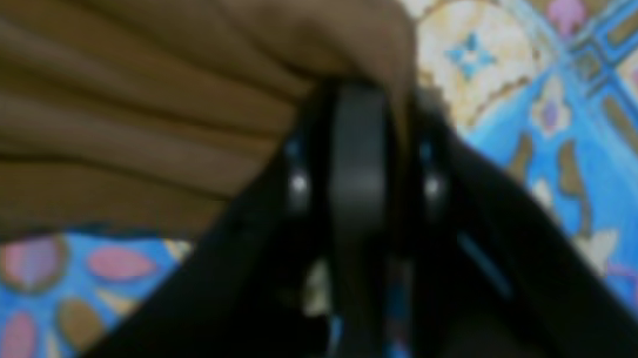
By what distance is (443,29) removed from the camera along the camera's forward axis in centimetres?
17.0

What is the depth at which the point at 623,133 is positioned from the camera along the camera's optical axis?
16.9 cm

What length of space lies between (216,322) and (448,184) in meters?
0.04

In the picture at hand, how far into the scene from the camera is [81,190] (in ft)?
0.48

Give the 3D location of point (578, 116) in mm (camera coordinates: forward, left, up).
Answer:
(169, -71, 17)

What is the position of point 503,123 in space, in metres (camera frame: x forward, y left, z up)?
(0.169, -0.050, 0.015)

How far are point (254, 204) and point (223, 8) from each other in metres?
0.06

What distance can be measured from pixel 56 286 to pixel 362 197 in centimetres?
10.2

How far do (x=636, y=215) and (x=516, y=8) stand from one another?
0.07 metres

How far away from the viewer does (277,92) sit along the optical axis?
0.14 meters

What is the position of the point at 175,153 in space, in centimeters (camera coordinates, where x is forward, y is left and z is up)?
(14.3, 3.0, 0.6)

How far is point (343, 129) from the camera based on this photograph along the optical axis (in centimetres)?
10.0

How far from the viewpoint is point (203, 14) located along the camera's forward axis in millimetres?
134

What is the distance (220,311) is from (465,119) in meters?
0.12

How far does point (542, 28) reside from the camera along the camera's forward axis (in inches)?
6.73

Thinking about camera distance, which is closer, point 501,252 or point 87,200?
point 501,252

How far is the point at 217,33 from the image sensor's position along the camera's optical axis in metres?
0.13

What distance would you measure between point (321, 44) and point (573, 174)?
0.08 m

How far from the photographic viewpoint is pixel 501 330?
0.07 metres
